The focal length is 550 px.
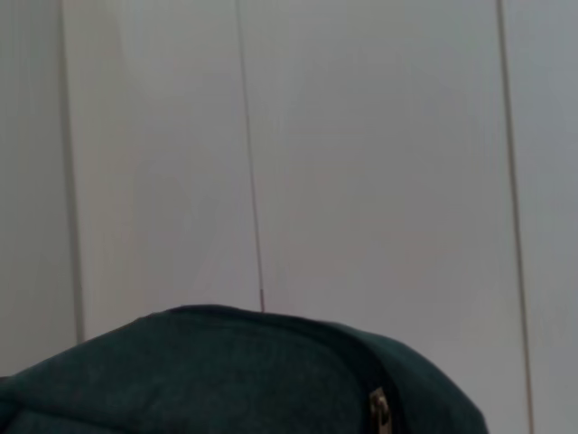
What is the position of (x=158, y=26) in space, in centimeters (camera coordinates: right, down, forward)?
(-22.9, -32.1, 92.3)

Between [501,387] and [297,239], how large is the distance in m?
0.291

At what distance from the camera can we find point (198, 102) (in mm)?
833

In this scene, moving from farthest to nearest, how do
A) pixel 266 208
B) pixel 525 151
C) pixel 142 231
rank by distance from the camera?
pixel 142 231, pixel 266 208, pixel 525 151

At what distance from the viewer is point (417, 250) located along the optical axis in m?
0.507

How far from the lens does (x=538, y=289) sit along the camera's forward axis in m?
0.419

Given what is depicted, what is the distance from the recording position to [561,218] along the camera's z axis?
1.326 ft

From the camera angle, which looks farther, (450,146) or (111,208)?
(111,208)

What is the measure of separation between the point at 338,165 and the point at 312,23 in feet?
0.535

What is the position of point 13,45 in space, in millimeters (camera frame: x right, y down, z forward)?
(-686, -422, 1346)

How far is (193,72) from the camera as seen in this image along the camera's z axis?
2.746 feet

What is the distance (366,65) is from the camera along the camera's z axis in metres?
0.551

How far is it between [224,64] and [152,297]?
18.63 inches

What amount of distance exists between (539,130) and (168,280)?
70.4 cm

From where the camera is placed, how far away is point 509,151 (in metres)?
0.431

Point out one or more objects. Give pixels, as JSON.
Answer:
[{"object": "bag", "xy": [225, 381]}]

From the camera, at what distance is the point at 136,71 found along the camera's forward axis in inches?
39.60

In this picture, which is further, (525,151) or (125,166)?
(125,166)
